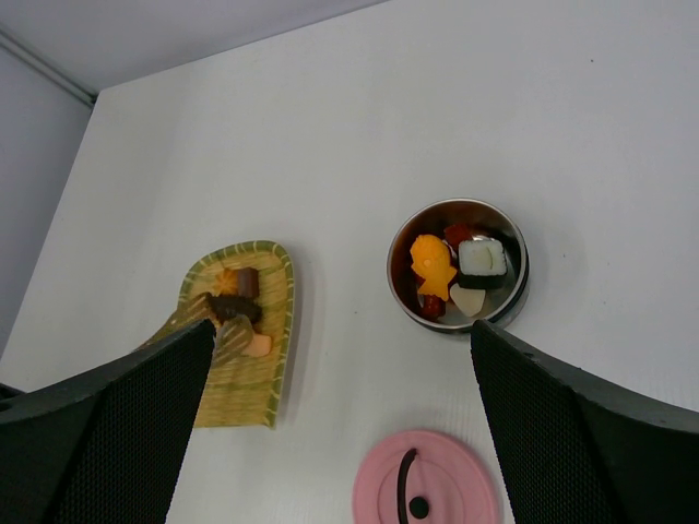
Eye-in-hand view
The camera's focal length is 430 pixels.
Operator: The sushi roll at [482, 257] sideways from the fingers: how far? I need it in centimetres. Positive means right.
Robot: 12.3
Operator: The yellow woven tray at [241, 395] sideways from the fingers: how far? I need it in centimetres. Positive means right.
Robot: -11.1
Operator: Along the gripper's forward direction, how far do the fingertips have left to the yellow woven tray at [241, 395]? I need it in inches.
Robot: 4.2
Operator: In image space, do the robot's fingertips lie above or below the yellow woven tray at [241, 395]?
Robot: above
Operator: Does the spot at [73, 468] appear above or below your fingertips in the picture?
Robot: below
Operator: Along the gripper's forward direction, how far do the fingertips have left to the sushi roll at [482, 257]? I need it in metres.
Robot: 0.171
